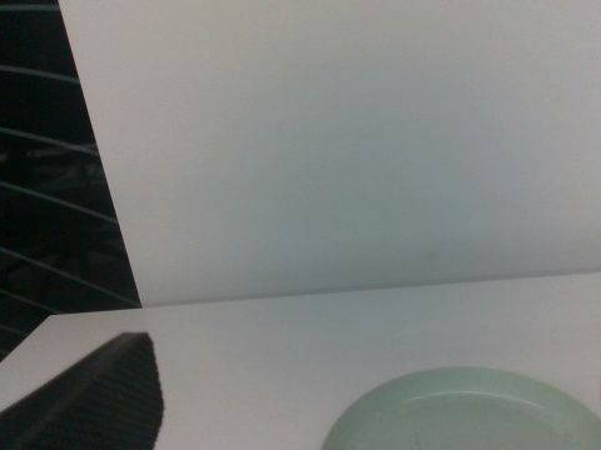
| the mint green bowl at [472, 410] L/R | Right |
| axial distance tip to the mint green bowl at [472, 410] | 22 cm |
